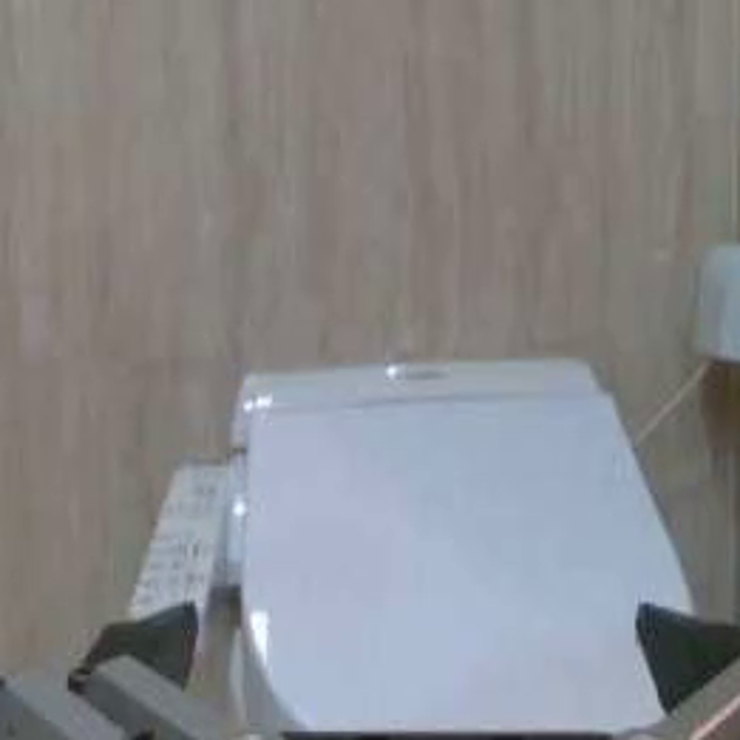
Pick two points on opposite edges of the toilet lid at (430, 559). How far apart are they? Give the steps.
Physical size ≈ 37.2 cm
Edge pixels: (245, 559), (676, 559)
Size in pixels = 676 - 245 = 431 px
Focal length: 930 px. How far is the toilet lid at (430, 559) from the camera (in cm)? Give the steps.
Distance = focal length · physical size / size in pixels = 930 · 37.2 / 431 = 80.3 cm
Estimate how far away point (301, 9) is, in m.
1.284
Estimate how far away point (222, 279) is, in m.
1.282
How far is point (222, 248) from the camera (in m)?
1.281
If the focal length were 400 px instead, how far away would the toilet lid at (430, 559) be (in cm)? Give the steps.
Distance = focal length · physical size / size in pixels = 400 · 37.2 / 431 = 34.5 cm
